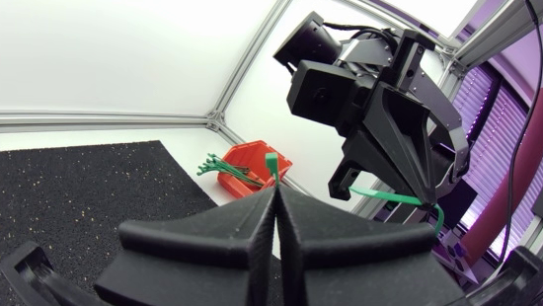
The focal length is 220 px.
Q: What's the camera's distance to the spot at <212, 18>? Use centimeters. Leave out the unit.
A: 62.6
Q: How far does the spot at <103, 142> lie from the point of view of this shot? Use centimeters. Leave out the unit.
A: 46.6
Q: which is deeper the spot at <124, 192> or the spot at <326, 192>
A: spot at <326, 192>
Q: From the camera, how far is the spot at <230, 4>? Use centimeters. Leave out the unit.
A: 63.8
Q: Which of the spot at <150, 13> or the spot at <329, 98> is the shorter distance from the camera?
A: spot at <329, 98>
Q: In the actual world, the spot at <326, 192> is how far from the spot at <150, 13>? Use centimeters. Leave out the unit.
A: 83.9
